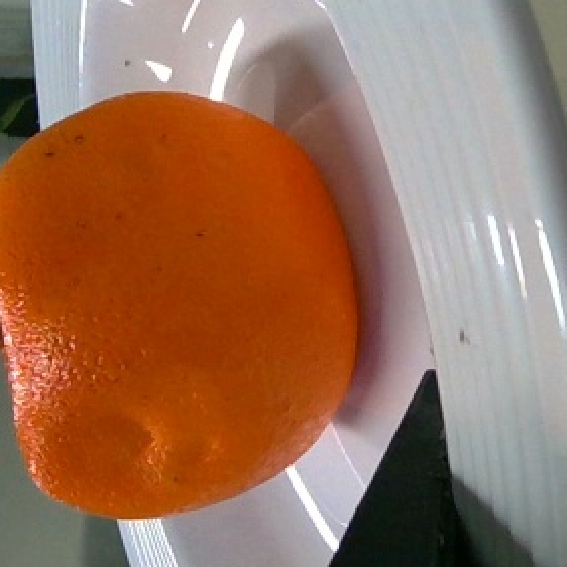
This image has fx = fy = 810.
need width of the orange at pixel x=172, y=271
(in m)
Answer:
0.056 m
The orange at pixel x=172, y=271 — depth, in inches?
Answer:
4.8 in
